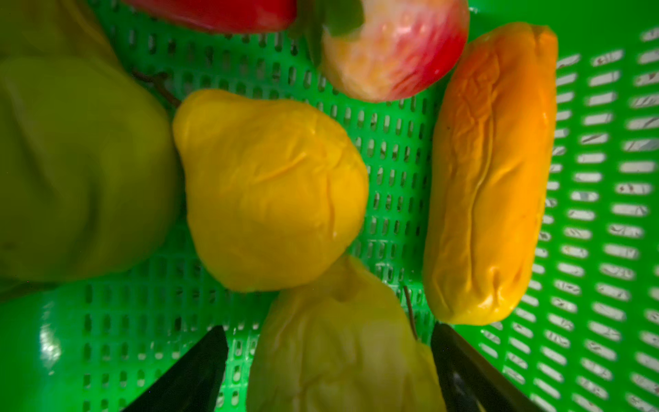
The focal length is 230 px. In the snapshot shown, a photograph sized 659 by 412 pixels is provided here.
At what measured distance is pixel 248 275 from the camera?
0.059 meters

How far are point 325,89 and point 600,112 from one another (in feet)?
0.364

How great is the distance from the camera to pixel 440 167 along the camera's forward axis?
10.8cm

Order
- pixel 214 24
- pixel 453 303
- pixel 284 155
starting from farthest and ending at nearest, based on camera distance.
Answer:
pixel 453 303 → pixel 214 24 → pixel 284 155

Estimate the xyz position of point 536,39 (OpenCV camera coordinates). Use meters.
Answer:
(0.078, -0.059, 0.087)

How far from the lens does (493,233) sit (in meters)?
0.090

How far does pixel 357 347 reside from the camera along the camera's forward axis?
0.059m

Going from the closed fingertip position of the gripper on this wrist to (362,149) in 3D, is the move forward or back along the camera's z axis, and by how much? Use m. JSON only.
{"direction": "forward", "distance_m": 0.018}

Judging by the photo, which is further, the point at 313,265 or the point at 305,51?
the point at 305,51

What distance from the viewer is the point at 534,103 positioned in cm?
8.4

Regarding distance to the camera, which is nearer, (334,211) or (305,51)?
(334,211)

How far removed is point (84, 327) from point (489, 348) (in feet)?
0.617

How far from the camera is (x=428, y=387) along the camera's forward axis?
2.45 inches

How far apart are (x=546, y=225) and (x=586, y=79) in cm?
5.9

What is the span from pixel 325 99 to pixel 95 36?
0.250 ft

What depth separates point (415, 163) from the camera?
120mm

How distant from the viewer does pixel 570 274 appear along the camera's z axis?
0.317ft

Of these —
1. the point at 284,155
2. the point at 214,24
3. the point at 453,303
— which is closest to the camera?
the point at 284,155

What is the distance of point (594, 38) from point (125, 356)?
229mm

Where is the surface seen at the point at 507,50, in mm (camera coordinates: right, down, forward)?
(68, -55, 88)

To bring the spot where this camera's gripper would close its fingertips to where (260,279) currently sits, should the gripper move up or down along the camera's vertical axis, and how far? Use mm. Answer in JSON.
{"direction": "up", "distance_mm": 33}

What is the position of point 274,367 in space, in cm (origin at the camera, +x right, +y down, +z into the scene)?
(-1.5, 4.2, 6.4)

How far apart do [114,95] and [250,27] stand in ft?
0.160

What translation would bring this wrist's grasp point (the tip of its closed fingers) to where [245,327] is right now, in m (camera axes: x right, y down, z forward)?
(-0.039, 0.002, 0.014)

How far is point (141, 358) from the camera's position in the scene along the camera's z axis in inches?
3.89

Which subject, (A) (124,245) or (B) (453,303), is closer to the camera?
(A) (124,245)

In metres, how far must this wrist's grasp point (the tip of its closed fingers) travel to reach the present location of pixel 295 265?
0.051
